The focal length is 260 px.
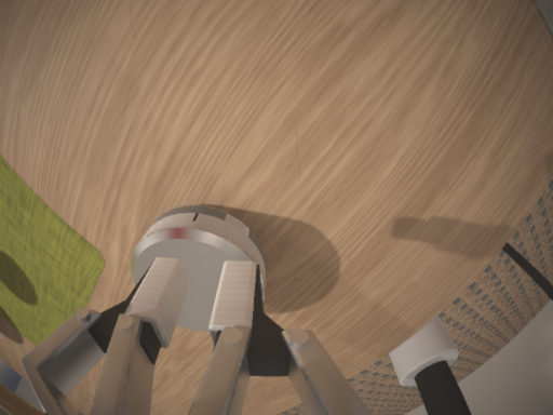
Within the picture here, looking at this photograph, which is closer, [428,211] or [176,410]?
[428,211]

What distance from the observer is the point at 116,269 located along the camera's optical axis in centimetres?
17.5

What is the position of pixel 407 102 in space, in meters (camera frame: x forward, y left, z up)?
(0.128, -0.077, 0.062)

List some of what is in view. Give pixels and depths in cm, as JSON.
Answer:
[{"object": "can", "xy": [200, 253], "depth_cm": 12.6}]

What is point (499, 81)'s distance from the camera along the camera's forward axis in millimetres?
117

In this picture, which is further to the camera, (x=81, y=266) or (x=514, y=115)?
(x=81, y=266)

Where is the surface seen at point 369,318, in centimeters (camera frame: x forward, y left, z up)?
(20.8, -8.5, -10.1)

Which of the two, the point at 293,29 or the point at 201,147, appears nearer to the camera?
the point at 293,29

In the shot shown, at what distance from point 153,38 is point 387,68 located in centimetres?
13.1

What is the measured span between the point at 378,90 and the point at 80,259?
0.254 m

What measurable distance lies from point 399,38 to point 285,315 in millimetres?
214

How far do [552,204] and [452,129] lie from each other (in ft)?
7.727

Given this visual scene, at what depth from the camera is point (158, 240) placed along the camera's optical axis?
123 millimetres

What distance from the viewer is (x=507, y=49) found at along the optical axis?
0.345 feet

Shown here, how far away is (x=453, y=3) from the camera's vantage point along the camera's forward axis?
0.097 meters

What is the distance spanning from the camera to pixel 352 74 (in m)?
0.121

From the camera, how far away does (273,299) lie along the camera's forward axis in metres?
0.190

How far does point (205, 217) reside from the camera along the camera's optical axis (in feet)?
0.449
